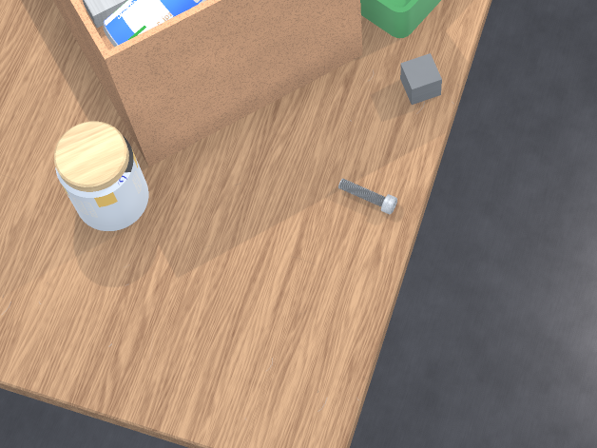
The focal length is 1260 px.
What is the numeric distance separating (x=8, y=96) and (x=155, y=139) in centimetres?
19.8

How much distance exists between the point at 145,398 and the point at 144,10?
0.372m

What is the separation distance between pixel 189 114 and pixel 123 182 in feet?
0.357

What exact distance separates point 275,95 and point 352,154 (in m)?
0.105

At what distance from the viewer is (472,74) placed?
2.123m

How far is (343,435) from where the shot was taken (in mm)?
1201

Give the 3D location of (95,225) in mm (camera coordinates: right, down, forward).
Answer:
(-207, 2, 1289)

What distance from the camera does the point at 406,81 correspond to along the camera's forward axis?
1.320 metres

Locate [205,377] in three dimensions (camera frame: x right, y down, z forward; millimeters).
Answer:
(-90, 149, 1234)

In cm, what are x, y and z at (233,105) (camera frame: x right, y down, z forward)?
(-6.7, -12.3, 131.1)

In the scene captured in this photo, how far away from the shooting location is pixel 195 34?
45.98 inches

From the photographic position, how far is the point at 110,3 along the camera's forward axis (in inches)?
53.76

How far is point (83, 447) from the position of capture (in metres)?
1.917

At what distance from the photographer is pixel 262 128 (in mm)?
1337

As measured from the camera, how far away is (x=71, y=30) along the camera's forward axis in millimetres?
1384

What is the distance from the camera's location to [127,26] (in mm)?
1201
